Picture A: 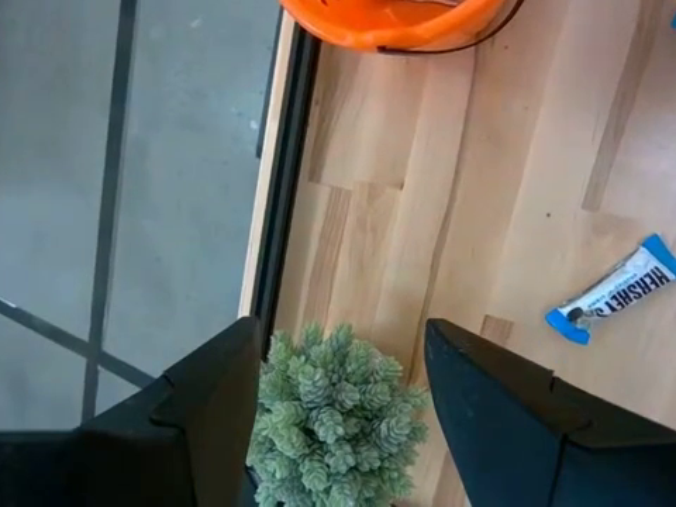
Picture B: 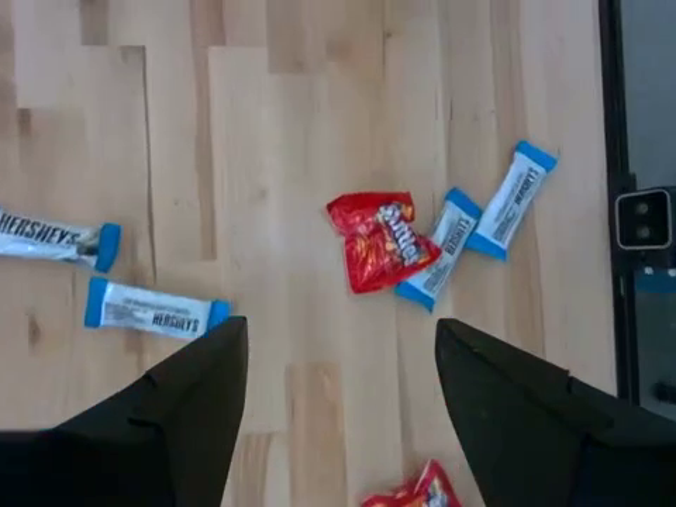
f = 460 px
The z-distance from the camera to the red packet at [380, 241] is 13.0 inches.
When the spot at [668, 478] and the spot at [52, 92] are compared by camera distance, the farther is the spot at [52, 92].
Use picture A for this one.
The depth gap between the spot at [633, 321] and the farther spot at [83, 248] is 52.1 inches.
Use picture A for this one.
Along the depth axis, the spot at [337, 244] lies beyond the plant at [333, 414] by 4.8 inches.
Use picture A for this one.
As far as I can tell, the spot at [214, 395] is 2.6 inches from the camera.
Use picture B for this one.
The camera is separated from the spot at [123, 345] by 12.1 inches.
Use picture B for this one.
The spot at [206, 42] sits 12.7 inches from the camera.
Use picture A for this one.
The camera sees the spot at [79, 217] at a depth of 65.1 inches.
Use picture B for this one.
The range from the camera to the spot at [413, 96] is 14.0 inches.
